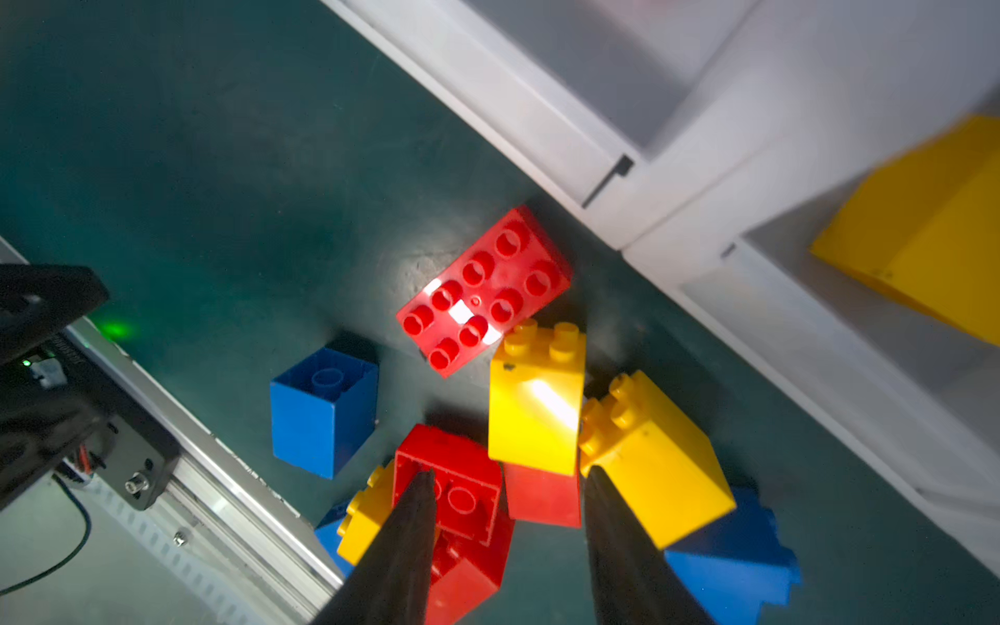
Q1. From the camera's view, which side of the yellow lego @ (654, 454) faces away from the small blue plastic brick @ (324, 394), left or right, so a sideways reach there won't hit the small blue plastic brick @ (324, 394)?
A1. right

Q2. Going to the yellow brick @ (370, 509) after the yellow lego @ (654, 454), would the gripper head right or left?
A2. left

Q3. Counting pixel rows from the top of the image, which of the yellow brick @ (370, 509) or the small blue plastic brick @ (324, 394) has the higher row index?
A3. the yellow brick

Q4. Trimming the image upward from its lower edge, which of the small blue plastic brick @ (324, 394) or the yellow brick @ (370, 509) is the first to be trimmed off?
A4. the yellow brick

